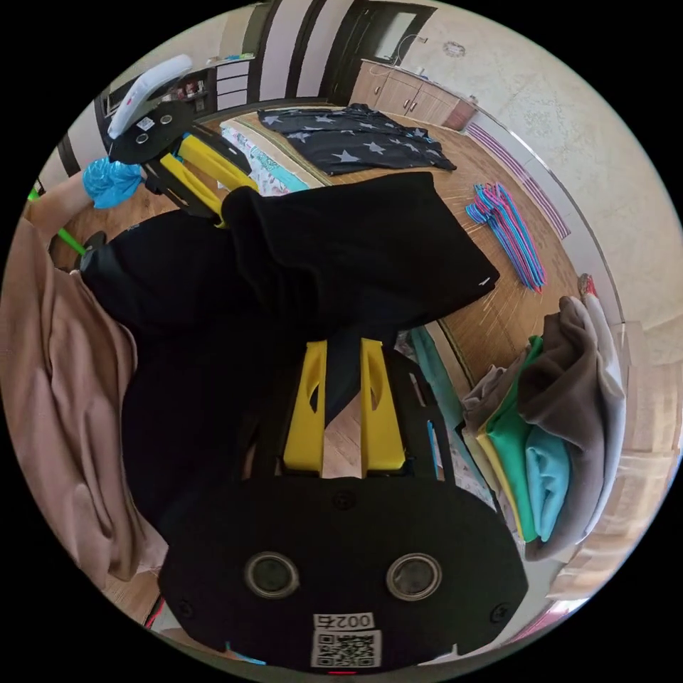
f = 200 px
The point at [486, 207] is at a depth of 0.328 meters.
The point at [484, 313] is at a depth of 0.313 meters.
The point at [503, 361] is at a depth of 0.309 meters.
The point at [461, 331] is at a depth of 0.286 meters.
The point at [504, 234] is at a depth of 0.370 meters.
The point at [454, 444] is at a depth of 0.324 meters.
